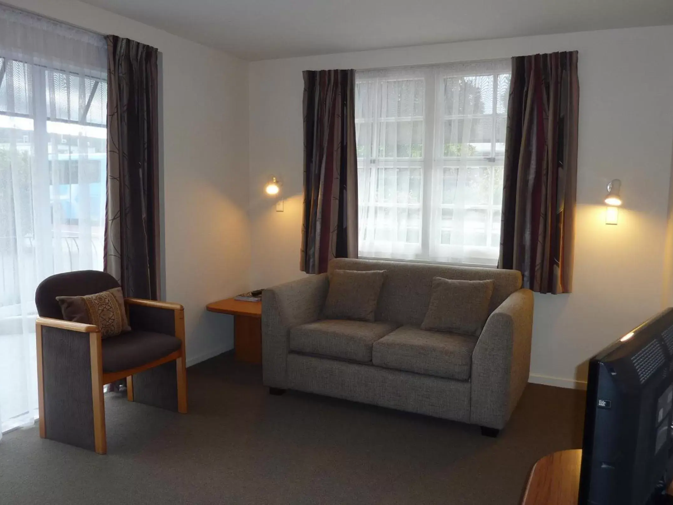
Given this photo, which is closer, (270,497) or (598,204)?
(270,497)

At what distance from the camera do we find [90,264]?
371cm

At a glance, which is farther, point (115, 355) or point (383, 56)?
point (383, 56)

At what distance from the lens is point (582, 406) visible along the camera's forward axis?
3.74m

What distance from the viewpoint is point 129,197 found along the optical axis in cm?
382

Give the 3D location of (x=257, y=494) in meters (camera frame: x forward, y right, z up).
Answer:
(2.62, -0.37, -1.14)

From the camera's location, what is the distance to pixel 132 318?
3.69 m

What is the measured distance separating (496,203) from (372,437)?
199cm

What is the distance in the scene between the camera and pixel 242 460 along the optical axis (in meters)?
2.95

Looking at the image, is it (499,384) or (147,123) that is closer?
(499,384)

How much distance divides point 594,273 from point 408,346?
5.20 feet

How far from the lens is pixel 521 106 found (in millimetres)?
3967

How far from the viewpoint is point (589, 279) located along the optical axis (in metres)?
3.96

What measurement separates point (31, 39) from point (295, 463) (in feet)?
9.30

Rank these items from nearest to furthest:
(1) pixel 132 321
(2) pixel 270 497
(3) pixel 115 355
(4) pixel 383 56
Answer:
(2) pixel 270 497 < (3) pixel 115 355 < (1) pixel 132 321 < (4) pixel 383 56

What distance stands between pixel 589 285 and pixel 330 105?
2462mm

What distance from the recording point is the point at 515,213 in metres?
4.02

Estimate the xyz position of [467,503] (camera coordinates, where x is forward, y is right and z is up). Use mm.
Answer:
(2552, 611, -1171)

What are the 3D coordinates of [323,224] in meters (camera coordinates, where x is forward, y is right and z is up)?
(4.67, -0.11, 0.24)

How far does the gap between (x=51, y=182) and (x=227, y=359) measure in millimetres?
2028

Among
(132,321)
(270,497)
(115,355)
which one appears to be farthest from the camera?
(132,321)

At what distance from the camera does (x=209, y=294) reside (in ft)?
15.5

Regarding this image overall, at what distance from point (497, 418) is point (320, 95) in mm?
2898
